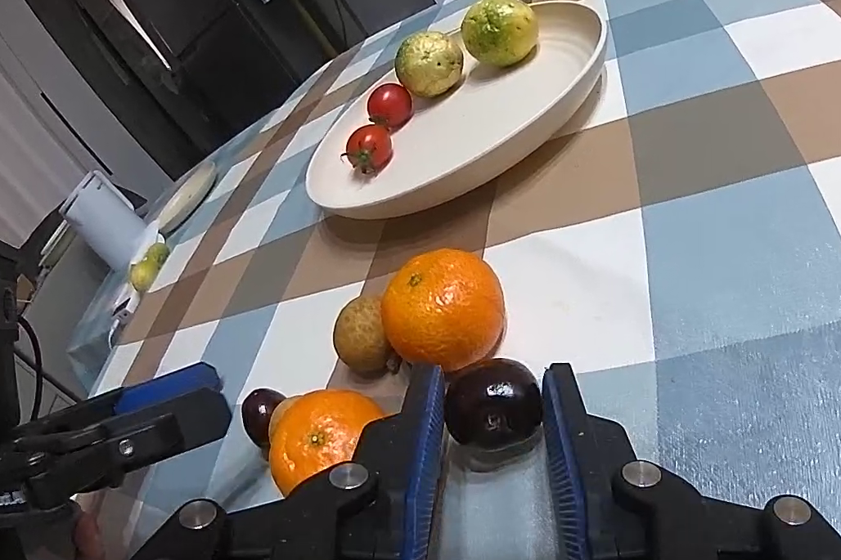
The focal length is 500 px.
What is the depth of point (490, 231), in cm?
21.4
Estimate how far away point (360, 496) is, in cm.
7.4
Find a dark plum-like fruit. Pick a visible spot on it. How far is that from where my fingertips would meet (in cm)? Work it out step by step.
Where the fingertips would meet: pixel (494, 396), depth ~ 12.9 cm
Dark plum-like fruit: pixel (492, 399), depth ~ 12.4 cm
Forward = object depth - fingertip depth = 12.4 - 12.9 = -0.5 cm
Right of the fingertips ~ -0.1 cm
Down from the fingertips ~ -0.1 cm
Distance = sqrt(forward**2 + right**2 + down**2) = sqrt((-0.5)**2 + (-0.1)**2 + (-0.1)**2) = 0.5 cm
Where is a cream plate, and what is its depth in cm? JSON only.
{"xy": [465, 136], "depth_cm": 27.9}
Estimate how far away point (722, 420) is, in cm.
11.5
